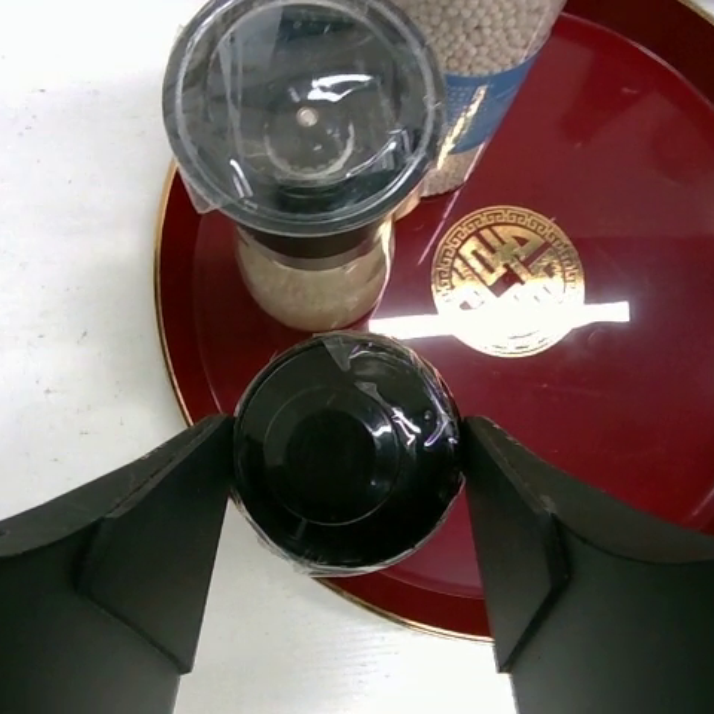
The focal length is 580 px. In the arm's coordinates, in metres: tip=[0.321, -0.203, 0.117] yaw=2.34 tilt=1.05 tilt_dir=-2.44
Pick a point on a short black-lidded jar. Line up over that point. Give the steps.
Short black-lidded jar: at (347, 469)
Where the gripper would land: (347, 429)
Offset right in the image ≈ -0.002 m
Offset up in the image ≈ -0.009 m
Image right, in the arm's axes = (cos(yaw), sin(yaw)) = (cos(2.34), sin(2.34)) = (-0.696, 0.718)
Image up, in the arm's axes = (-sin(yaw), cos(yaw)) = (-0.718, -0.696)
Move = offset right × image right + offset up × image up = -0.002 × (-0.696, 0.718) + (-0.009) × (-0.718, -0.696) = (0.008, 0.005) m
Goal = tip + move = (0.321, -0.203) + (0.008, 0.005) = (0.329, -0.198) m
Length of the move = √(0.008² + 0.005²) = 0.009 m
Lined up before the move (within 0.02 m)? 0.009 < 0.02, so yes
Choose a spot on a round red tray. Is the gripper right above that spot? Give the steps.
Round red tray: at (674, 298)
Where the gripper would land: (347, 429)
Offset right in the image ≈ 0.160 m
Offset up in the image ≈ 0.066 m
Image right, in the arm's axes = (cos(yaw), sin(yaw)) = (cos(2.34), sin(2.34)) = (-0.696, 0.718)
Image up, in the arm's axes = (-sin(yaw), cos(yaw)) = (-0.718, -0.696)
Move = offset right × image right + offset up × image up = 0.160 × (-0.696, 0.718) + 0.066 × (-0.718, -0.696) = (-0.159, 0.069) m
Goal = tip + move = (0.321, -0.203) + (-0.159, 0.069) = (0.162, -0.134) m
Length of the move = √((-0.159)² + 0.069²) = 0.173 m
Lined up (within 0.02 m)? 0.173 ≥ 0.02, so no
